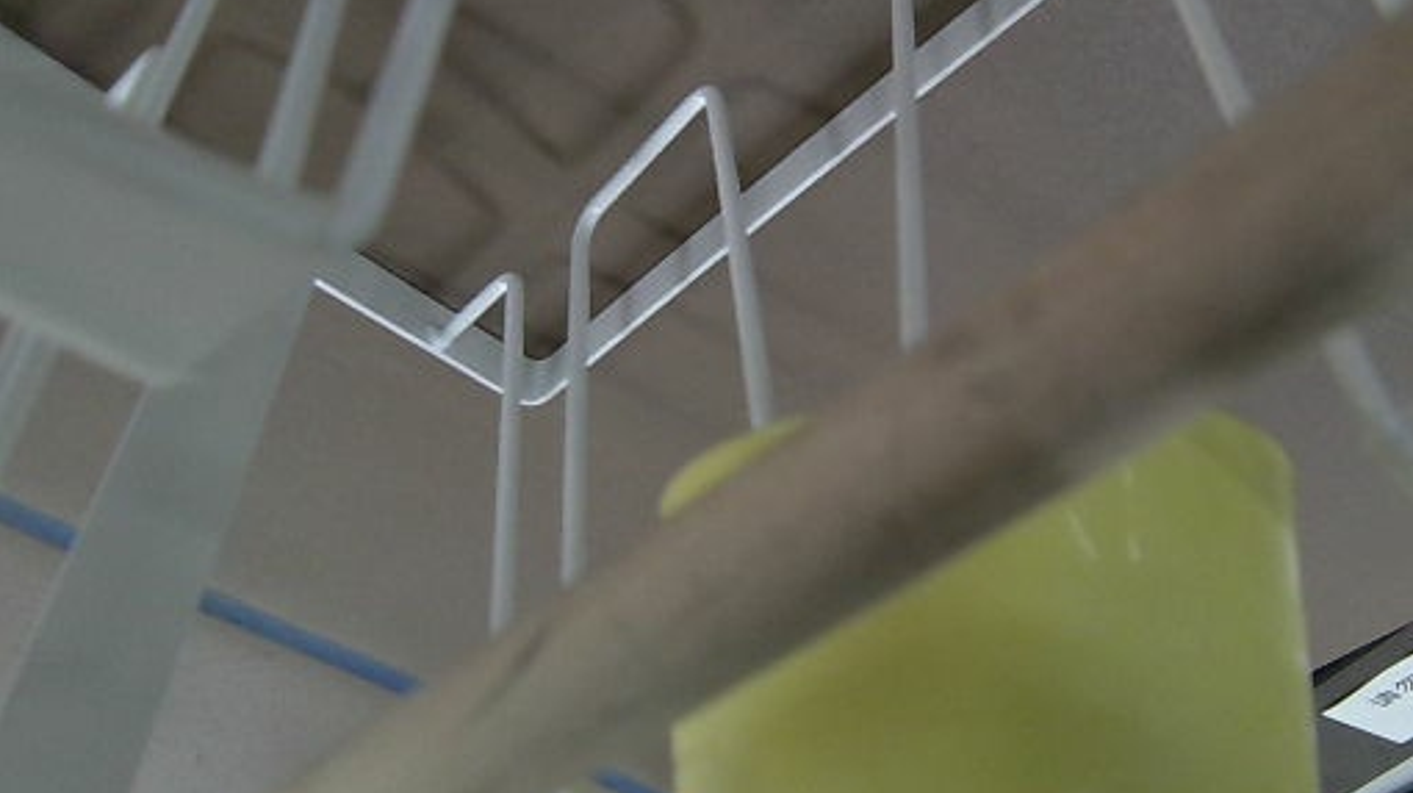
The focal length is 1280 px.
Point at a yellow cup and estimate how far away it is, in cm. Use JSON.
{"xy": [1029, 783], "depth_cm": 8.9}
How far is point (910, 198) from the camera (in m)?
0.27
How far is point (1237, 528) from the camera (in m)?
0.10
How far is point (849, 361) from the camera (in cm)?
30.9
